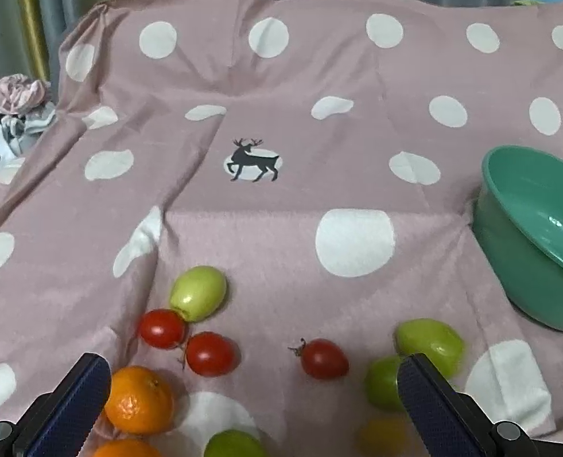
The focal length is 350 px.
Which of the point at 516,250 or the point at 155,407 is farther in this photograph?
the point at 516,250

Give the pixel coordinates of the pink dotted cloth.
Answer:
(316,148)

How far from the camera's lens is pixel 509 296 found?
0.246 m

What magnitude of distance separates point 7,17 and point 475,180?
1.331 m

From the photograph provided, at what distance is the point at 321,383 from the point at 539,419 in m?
0.148

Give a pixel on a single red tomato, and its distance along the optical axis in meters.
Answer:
(323, 358), 0.205 meters

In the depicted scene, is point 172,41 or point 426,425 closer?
point 426,425

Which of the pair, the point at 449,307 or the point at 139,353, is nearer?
the point at 139,353

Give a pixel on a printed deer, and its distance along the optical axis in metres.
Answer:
(252,161), 0.419 metres

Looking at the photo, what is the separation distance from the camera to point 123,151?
1.424ft

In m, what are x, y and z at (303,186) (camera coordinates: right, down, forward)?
(0.023, -0.045, 0.376)

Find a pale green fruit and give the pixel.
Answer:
(198, 293)

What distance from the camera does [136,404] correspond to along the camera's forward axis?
0.162 metres

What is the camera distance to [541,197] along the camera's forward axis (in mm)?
327

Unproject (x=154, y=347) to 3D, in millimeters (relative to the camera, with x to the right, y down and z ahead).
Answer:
(-88, 82, 223)

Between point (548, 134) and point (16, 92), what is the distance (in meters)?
1.009

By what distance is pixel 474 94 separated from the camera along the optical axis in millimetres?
522

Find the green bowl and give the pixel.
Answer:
(560, 243)

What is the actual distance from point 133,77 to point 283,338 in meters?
0.529

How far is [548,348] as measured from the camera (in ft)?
0.709

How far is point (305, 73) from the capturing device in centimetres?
55.2

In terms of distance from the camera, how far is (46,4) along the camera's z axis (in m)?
0.680
